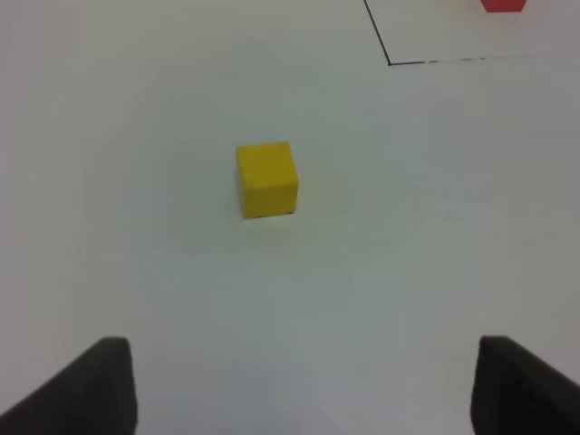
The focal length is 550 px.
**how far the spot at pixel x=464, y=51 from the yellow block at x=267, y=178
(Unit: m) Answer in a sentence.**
It comes to 0.264 meters.

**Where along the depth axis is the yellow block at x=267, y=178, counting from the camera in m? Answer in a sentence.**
Its depth is about 0.385 meters.

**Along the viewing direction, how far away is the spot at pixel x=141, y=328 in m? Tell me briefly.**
Roughly 0.364 meters.

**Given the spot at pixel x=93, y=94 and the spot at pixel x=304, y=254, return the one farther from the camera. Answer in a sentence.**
That's the spot at pixel x=93, y=94.

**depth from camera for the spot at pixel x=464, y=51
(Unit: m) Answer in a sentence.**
It's 0.527 meters away.

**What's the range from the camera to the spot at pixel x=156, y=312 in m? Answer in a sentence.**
The camera is 0.371 meters from the spot at pixel x=156, y=312.

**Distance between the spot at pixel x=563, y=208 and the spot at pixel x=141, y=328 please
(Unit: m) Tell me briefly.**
Looks like 0.327 meters.

